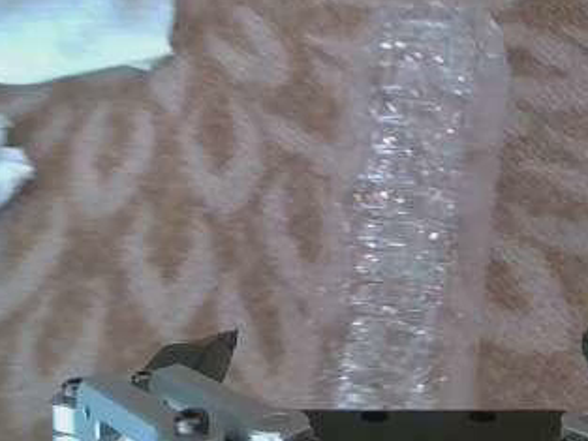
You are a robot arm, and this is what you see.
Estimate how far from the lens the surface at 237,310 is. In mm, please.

Around 303mm.

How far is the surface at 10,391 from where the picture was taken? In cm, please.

I'd say 31.4cm.

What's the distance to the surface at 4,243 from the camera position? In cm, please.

Somewhere near 33.5cm.

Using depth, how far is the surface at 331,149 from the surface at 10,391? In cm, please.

Roughly 16.3cm.

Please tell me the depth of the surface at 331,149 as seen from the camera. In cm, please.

Around 31.2cm.

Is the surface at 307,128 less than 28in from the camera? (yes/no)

yes

